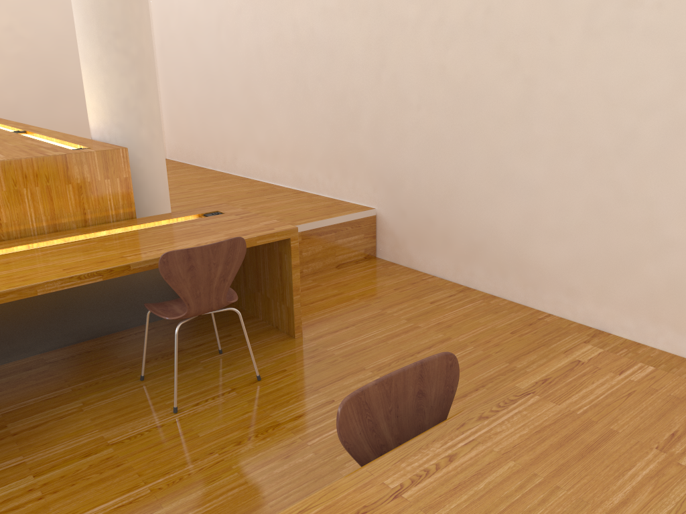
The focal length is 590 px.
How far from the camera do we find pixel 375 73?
410cm

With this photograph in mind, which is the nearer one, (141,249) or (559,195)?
(141,249)

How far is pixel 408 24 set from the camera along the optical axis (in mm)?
3781

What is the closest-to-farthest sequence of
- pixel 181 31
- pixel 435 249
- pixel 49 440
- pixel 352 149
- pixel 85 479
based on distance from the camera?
pixel 85 479
pixel 49 440
pixel 435 249
pixel 352 149
pixel 181 31

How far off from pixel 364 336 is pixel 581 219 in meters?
1.31

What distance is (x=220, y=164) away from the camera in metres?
6.10

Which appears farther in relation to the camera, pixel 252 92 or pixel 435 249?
pixel 252 92

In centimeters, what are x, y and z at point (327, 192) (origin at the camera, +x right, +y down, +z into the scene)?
(-13, -52, 480)

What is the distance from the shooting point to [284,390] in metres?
2.64

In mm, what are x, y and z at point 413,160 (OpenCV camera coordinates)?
(471, -647, 3999)

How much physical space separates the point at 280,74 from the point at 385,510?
14.5 ft

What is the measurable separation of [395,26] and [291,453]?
283 centimetres

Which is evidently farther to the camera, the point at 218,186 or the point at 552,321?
the point at 218,186

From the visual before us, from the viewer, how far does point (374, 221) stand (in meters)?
4.39

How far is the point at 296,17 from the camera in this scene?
4.64m

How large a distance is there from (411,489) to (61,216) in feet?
8.27

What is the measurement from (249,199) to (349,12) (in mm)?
1601

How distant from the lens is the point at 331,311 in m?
3.49

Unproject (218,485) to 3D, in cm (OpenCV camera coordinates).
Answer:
(-43, 79, 205)

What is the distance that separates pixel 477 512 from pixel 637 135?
2.36 meters

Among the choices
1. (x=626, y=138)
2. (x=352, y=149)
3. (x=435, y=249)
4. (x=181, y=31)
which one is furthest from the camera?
(x=181, y=31)

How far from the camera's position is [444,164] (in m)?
3.79

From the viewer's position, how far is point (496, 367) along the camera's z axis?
281 centimetres
